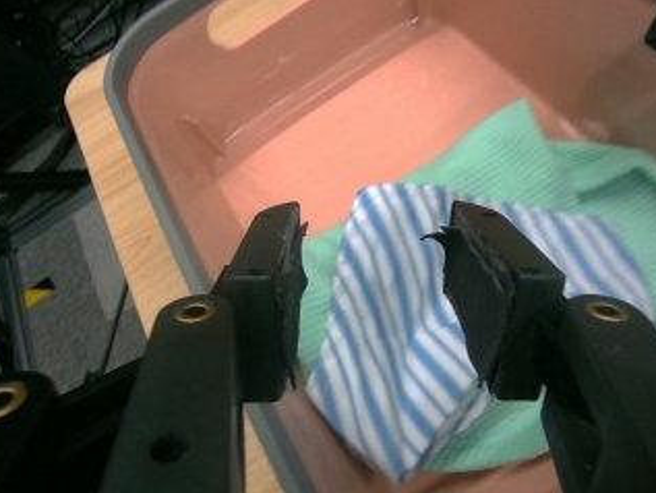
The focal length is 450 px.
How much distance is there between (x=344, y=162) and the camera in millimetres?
257

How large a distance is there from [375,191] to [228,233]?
3.10 inches

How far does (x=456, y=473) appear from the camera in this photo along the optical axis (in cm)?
18.1

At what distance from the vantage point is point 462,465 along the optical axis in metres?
0.17

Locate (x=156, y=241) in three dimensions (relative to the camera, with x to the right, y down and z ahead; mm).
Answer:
(-103, -3, 273)

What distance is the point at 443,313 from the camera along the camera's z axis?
176mm

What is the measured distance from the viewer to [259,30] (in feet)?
0.81

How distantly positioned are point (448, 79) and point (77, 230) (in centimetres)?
118.4

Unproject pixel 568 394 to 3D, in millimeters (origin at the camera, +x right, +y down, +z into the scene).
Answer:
(38, 23, 68)

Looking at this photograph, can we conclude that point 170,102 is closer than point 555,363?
No

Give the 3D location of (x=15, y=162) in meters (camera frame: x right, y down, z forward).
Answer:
(-0.905, -0.244, 1.326)

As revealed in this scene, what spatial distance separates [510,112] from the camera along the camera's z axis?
0.21 meters

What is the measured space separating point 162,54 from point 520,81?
0.624 ft

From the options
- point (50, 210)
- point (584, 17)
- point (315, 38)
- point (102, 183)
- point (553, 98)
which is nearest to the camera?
point (584, 17)

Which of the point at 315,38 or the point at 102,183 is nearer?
the point at 315,38

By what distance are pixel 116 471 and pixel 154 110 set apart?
0.21 meters

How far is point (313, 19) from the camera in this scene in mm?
255

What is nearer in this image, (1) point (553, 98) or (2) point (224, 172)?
(1) point (553, 98)

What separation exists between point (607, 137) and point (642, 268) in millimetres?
66

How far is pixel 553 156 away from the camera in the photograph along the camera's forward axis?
0.20 m

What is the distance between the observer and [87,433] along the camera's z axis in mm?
66

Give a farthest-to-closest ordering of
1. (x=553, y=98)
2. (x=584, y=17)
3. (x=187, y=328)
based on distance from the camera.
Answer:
(x=553, y=98) → (x=584, y=17) → (x=187, y=328)

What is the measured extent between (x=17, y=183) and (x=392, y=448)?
4.277ft
